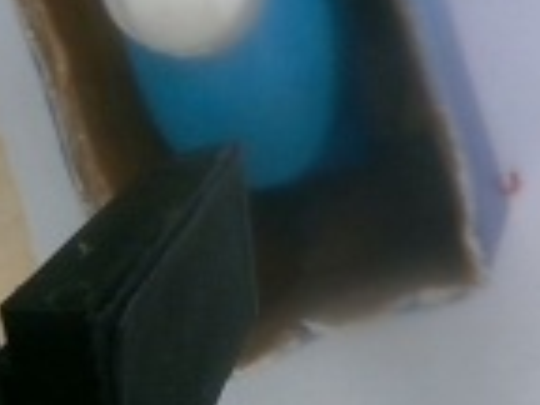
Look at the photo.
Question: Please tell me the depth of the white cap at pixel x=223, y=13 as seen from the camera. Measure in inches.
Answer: In camera coordinates, the white cap at pixel x=223, y=13 has a depth of 7.0 inches.

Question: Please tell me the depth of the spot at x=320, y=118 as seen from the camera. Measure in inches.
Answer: In camera coordinates, the spot at x=320, y=118 has a depth of 8.4 inches.

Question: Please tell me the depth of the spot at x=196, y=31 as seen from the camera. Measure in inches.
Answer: In camera coordinates, the spot at x=196, y=31 has a depth of 7.1 inches.

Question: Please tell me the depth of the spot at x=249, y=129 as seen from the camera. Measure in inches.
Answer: In camera coordinates, the spot at x=249, y=129 has a depth of 8.2 inches.

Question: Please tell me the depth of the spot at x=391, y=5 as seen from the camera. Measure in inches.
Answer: In camera coordinates, the spot at x=391, y=5 has a depth of 7.8 inches.

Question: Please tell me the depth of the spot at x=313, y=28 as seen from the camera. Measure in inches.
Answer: In camera coordinates, the spot at x=313, y=28 has a depth of 8.0 inches.

